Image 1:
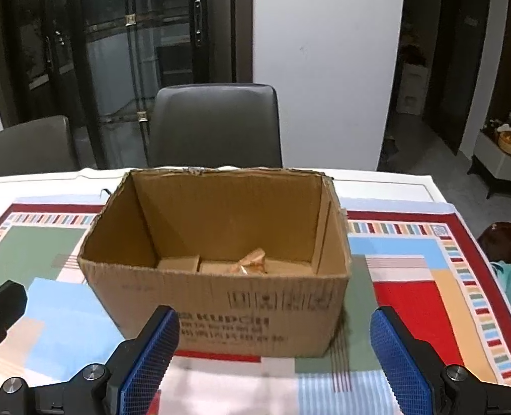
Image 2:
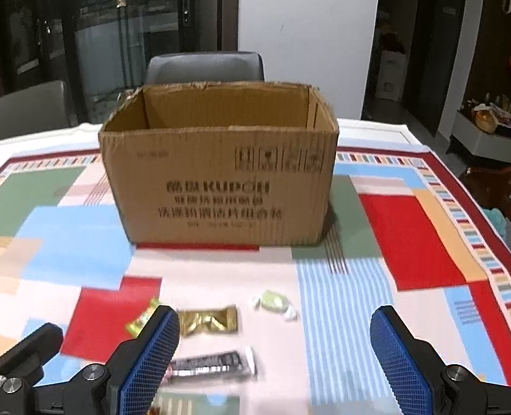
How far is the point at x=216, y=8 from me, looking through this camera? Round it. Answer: approximately 120 cm
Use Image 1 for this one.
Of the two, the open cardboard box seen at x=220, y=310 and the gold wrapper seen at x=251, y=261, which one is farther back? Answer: the gold wrapper
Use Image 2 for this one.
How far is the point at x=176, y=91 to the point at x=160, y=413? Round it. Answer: approximately 37 cm
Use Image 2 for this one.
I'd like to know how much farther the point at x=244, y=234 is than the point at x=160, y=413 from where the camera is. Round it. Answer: approximately 14 cm
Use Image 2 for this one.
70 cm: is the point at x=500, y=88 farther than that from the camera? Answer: yes
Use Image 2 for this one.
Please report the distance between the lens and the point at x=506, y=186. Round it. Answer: approximately 62 cm
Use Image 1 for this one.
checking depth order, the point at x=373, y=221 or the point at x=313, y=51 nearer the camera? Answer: the point at x=373, y=221
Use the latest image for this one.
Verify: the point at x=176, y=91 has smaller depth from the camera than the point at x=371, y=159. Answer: yes
